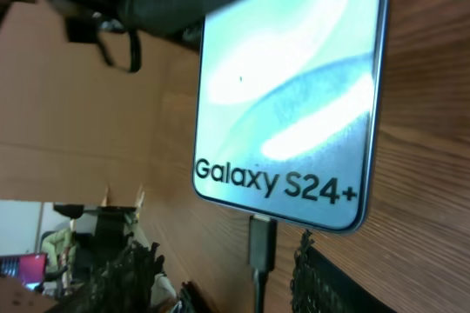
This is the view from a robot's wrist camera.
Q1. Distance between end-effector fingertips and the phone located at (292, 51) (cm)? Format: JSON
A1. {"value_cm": 7.8}

